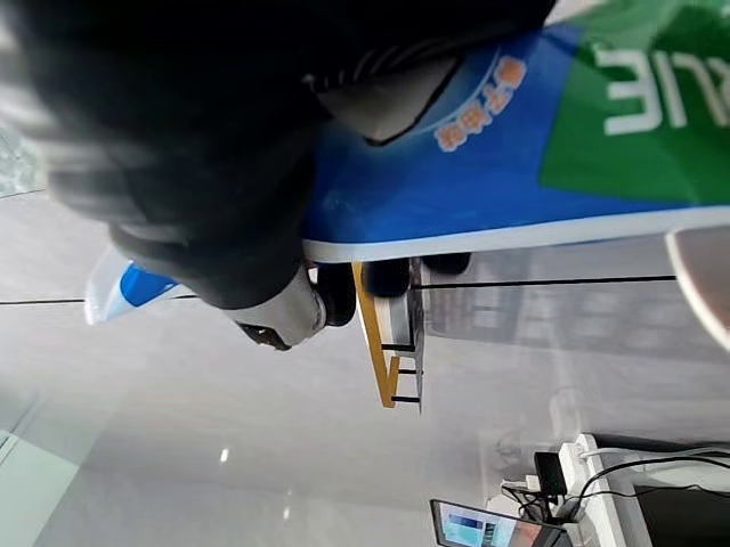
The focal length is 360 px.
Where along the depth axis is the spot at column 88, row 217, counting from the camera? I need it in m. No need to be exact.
Close to 0.07 meters.
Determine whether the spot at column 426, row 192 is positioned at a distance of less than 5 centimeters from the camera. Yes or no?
no
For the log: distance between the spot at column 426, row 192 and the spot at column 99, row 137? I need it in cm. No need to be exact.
Just about 6 centimeters.
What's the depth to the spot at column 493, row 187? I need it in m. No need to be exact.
Looks like 0.08 meters.
